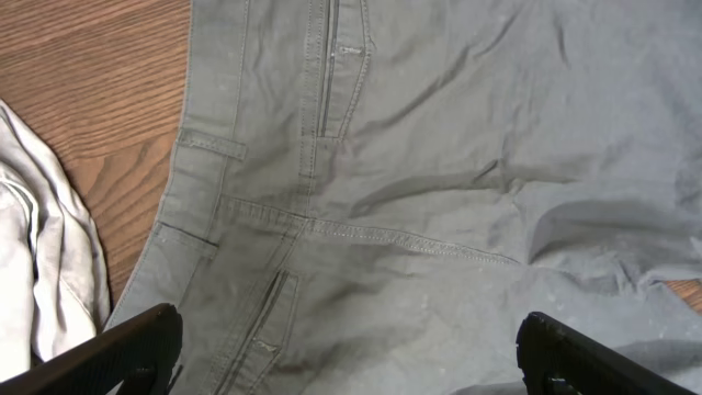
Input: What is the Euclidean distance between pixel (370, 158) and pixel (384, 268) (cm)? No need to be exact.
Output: Roughly 9 cm.
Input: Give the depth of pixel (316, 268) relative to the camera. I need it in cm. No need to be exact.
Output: The camera is 29 cm from pixel (316, 268).
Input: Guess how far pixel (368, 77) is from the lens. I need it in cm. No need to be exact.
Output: Close to 28 cm.
